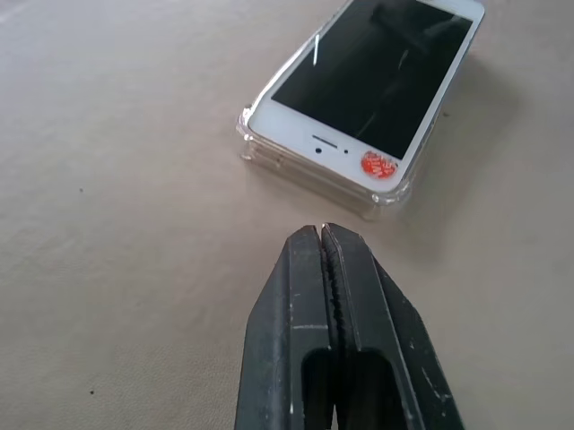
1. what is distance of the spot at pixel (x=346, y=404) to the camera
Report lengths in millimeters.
61 millimeters, roughly.
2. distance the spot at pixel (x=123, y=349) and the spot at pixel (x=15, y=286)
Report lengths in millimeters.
It comes to 37 millimeters.
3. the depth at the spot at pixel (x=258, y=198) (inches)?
Its depth is about 4.6 inches.
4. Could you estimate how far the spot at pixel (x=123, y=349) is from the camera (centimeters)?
Close to 9.4 centimeters.
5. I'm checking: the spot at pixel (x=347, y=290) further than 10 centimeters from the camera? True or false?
False
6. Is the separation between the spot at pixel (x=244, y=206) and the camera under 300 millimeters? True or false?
True
